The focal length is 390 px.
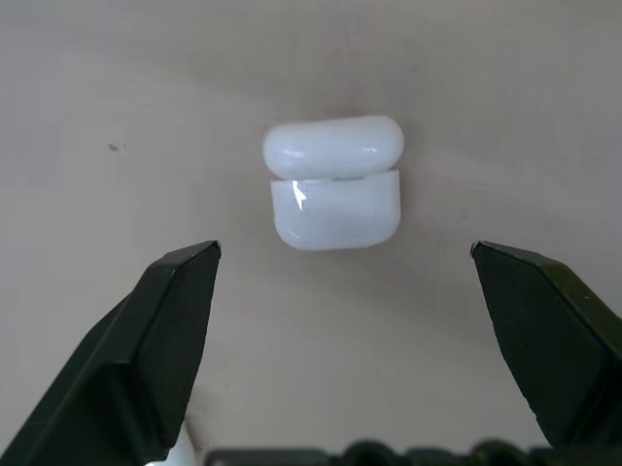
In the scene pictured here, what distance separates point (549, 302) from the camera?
0.073 meters

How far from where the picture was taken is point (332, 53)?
0.142 metres

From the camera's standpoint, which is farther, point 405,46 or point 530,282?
point 405,46

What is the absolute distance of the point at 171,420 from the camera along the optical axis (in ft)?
0.226

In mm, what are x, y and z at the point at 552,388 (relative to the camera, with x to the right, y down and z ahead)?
(45, 29, 71)

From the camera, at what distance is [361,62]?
0.141 meters

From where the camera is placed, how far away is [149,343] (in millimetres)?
63

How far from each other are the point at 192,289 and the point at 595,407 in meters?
0.076

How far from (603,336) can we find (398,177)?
0.088 meters

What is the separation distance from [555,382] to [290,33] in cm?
13.6

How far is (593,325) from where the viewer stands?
0.064 meters

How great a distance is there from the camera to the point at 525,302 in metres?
0.080

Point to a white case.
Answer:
(332, 189)

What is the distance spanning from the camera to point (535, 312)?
0.252ft

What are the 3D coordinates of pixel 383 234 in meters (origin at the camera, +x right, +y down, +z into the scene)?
(0.026, 0.000, 0.138)

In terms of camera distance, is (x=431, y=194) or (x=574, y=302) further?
(x=431, y=194)

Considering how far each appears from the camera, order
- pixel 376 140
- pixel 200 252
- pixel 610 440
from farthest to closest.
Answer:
pixel 376 140 > pixel 200 252 > pixel 610 440

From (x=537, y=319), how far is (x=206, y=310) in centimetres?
7.1
